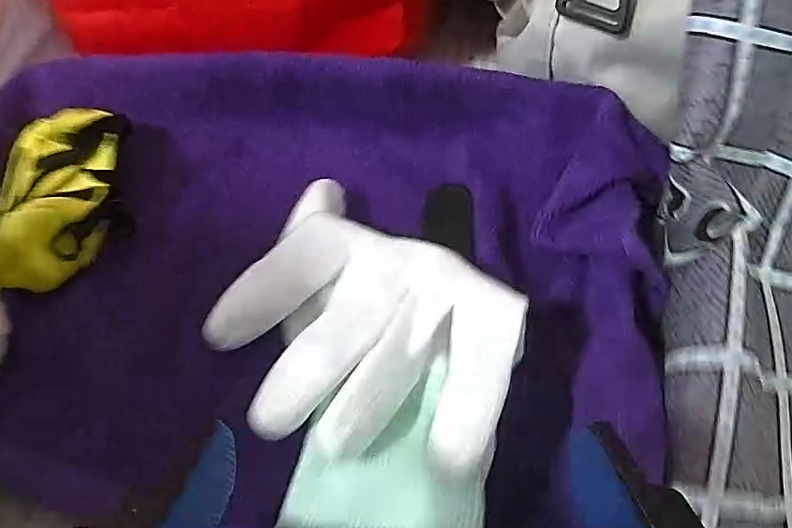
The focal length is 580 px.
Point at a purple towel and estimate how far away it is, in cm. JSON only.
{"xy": [108, 387], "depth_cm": 20.5}
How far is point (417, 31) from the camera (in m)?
0.27
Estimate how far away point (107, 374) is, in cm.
20.8
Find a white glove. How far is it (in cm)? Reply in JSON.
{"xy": [368, 307], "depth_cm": 18.7}
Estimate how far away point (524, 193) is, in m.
0.23
